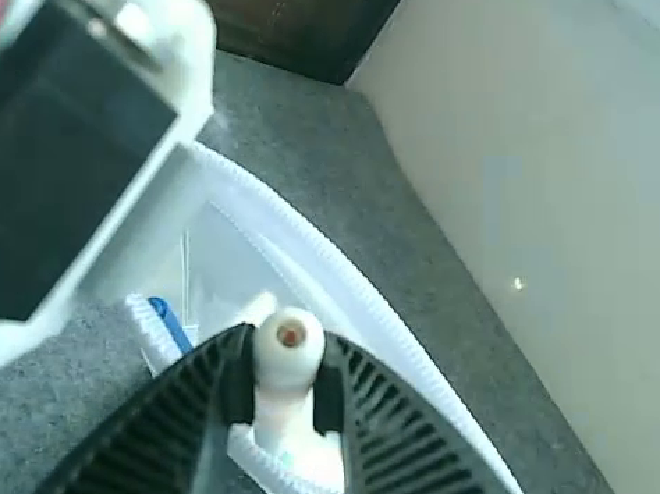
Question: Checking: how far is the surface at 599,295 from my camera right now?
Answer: 18.4 in

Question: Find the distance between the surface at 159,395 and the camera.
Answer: 4.0 in

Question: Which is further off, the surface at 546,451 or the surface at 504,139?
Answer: the surface at 504,139

